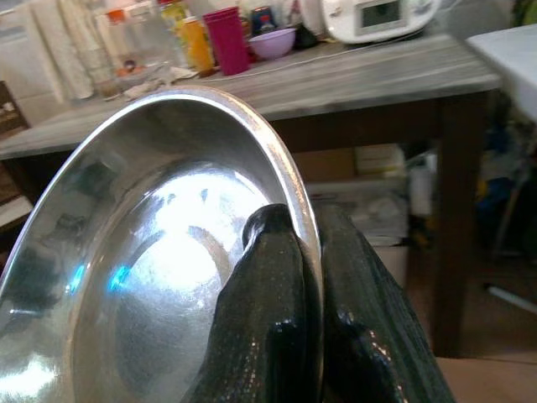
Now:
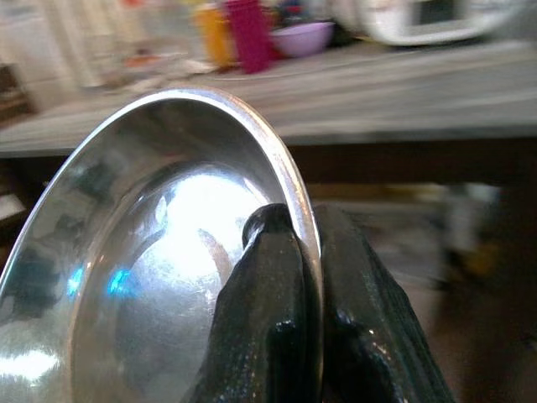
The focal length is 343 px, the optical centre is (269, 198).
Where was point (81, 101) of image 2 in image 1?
[78, 108]
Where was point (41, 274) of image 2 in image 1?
moved
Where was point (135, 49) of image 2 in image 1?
[122, 61]
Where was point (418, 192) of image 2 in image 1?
[385, 170]
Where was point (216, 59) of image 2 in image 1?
[199, 64]
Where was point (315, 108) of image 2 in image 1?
[287, 93]
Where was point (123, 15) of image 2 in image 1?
[110, 31]
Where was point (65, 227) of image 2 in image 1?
moved
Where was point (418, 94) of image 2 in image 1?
[366, 77]
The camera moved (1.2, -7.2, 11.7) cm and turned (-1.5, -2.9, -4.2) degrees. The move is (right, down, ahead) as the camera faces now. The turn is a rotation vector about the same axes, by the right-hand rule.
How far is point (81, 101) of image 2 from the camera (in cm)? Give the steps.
Same point in image 1: (78, 108)
Lens distortion: small
With the camera's turn undone = (78, 108) rotated by (1.5, 2.9, 4.2) degrees = (106, 88)
Shift in x = 106 - 81 = 25 px
Pixels from centre = 106 - 269 = -163 px
Depth = (focal length * move right - pixels from centre * move ahead) / shift = (343 * 1.2 - (-163) * 11.7) / 25 = (411.6 - (-1907.1)) / 25 = 2318.7 / 25 = 92.7 cm
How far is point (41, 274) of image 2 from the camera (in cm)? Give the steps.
Same point in image 1: it moved, so can't triangulate
Depth: about 16.1 cm
